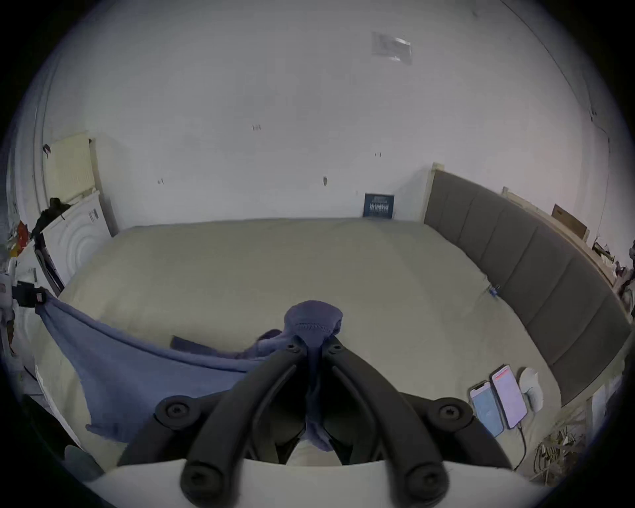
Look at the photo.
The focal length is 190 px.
- the point at (430, 373) depth estimate (mm): 295
- camera range to the point at (475, 184) (mm): 568
- point-to-point distance the point at (335, 113)–the point at (228, 145) (mm): 548
- farther from camera (the point at (344, 365) vs the point at (422, 246)): point at (422, 246)
- measured depth of the point at (228, 145) (mm): 775
- camera depth of the point at (335, 113) (mm): 737
